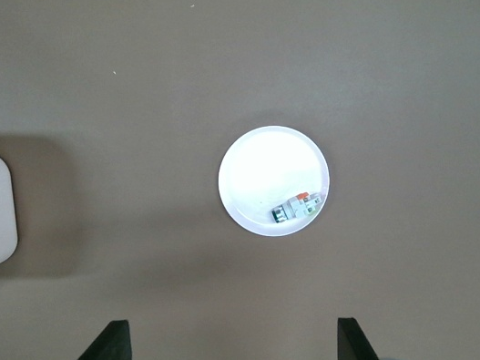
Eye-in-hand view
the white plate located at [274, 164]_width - 7.3 inches
